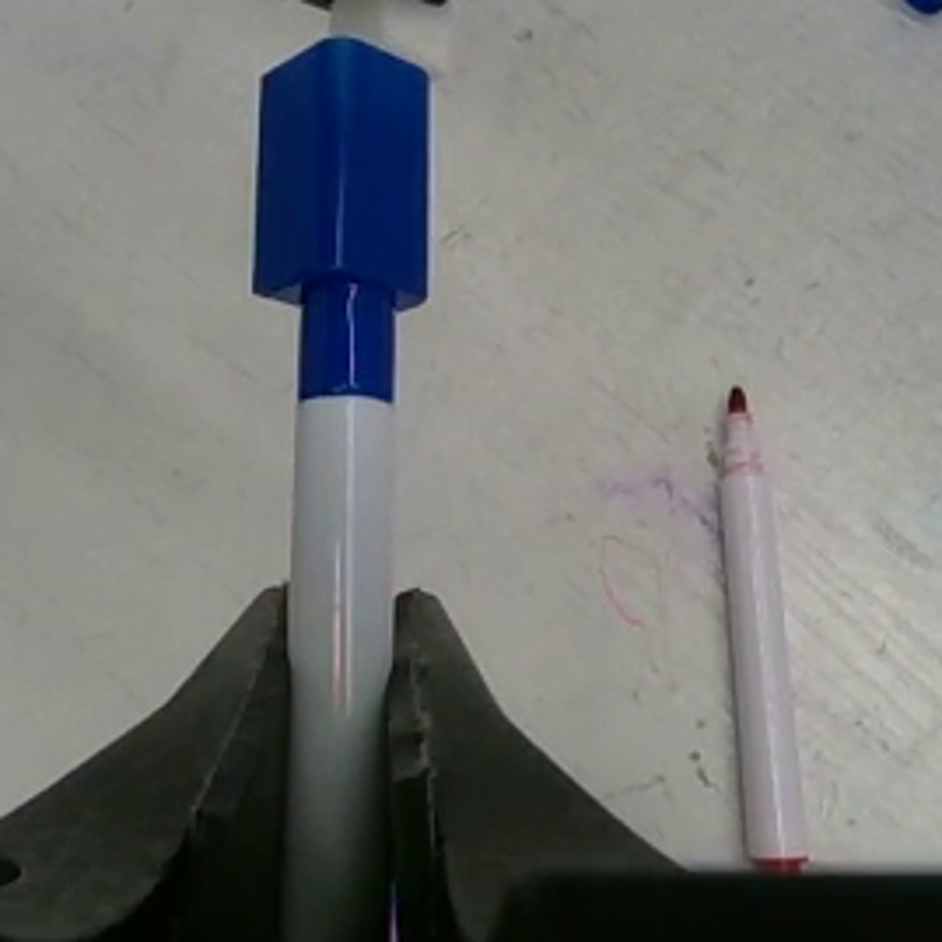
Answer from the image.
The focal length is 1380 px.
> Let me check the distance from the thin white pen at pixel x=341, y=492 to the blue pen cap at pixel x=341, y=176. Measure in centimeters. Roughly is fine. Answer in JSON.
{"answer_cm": 3}
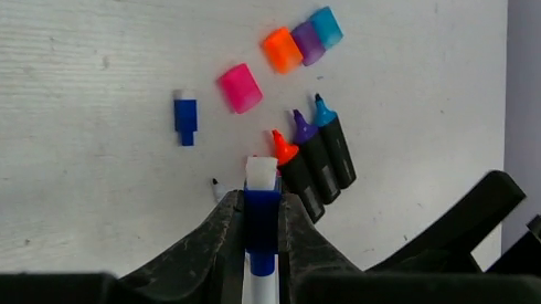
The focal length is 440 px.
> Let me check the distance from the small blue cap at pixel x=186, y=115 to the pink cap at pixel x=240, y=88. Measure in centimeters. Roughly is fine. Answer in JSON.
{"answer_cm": 5}
